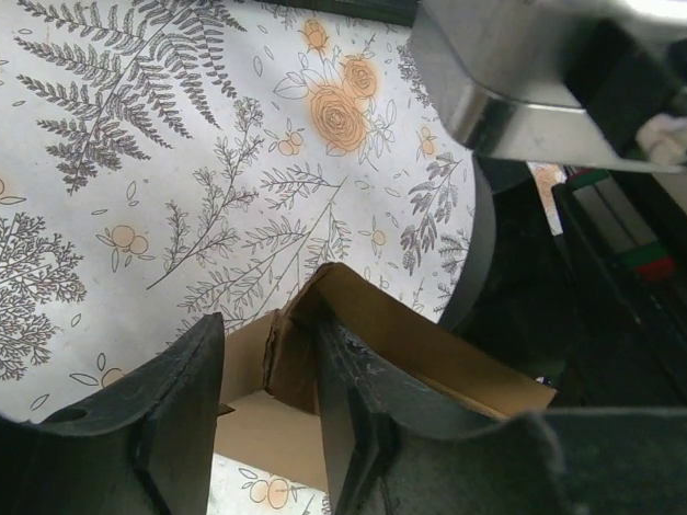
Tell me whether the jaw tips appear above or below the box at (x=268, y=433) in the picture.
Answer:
above
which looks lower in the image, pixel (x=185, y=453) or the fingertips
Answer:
pixel (x=185, y=453)
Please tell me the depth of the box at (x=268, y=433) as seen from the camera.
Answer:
160 mm
